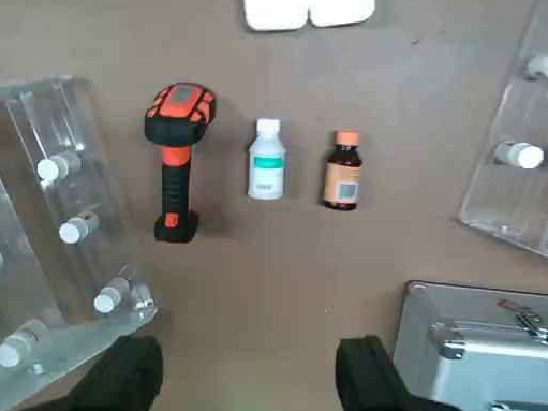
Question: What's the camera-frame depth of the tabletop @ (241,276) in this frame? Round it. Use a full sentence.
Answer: Seen from the camera, the tabletop @ (241,276) lies at a depth of 61 cm.

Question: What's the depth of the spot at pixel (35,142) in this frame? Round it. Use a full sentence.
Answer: Seen from the camera, the spot at pixel (35,142) lies at a depth of 56 cm.

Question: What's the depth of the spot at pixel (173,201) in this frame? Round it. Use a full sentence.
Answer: Seen from the camera, the spot at pixel (173,201) lies at a depth of 50 cm.

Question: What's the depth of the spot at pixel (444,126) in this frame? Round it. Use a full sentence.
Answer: Seen from the camera, the spot at pixel (444,126) lies at a depth of 54 cm.

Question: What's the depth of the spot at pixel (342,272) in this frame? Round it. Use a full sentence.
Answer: Seen from the camera, the spot at pixel (342,272) lies at a depth of 60 cm.

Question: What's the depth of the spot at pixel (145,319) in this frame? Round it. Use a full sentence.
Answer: Seen from the camera, the spot at pixel (145,319) lies at a depth of 61 cm.

